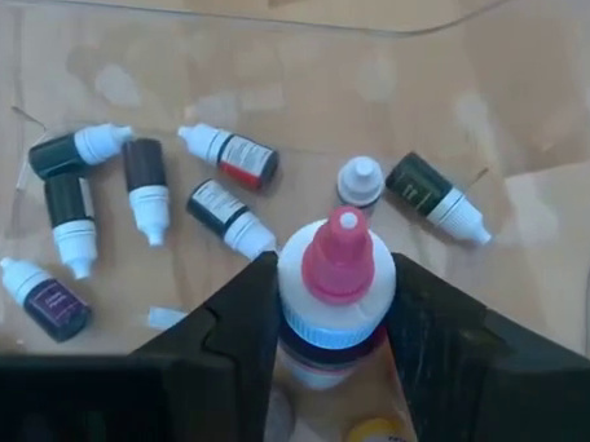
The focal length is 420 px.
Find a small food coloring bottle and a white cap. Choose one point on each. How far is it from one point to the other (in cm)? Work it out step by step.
Small food coloring bottle: pixel (245, 159), depth ≈ 18.1 cm
White cap: pixel (98, 138), depth ≈ 19.2 cm
Difference in the image plane ≈ 6.9 cm
Depth difference = 19.2 − 18.1 = 1.1 cm
Total distance = √(difference in the image plane² + depth difference²) = √(6.9² + 1.1²) = 7.0 cm
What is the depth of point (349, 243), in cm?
8.1
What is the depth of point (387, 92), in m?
0.201
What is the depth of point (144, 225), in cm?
18.2
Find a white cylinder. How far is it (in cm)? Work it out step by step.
Pixel: (75, 234)
Edges: (73, 221), (77, 278)
Apparent size = √((77 − 73)² + (278 − 221)²) = 57 px
Real size ≈ 2.5 cm
Depth = focal length × real size ÷ apparent size = 420 × 2.5 ÷ 57 = 18.4 cm
